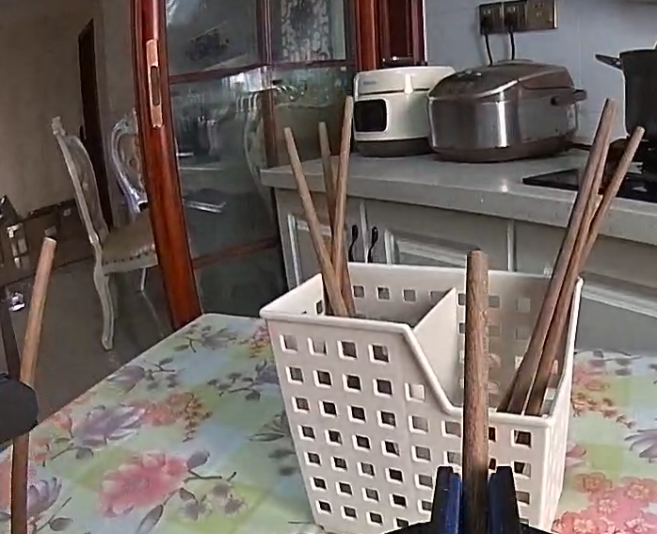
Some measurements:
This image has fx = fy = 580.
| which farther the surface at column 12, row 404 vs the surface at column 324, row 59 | the surface at column 324, row 59 |
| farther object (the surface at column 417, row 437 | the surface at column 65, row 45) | the surface at column 65, row 45 |
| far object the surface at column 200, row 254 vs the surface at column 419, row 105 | the surface at column 200, row 254 |
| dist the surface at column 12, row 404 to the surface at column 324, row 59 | 1.69 m |
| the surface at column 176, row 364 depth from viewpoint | 0.62 m |
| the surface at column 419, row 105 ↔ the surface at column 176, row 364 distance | 0.96 m |
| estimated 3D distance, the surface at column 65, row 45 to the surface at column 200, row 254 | 4.97 m |
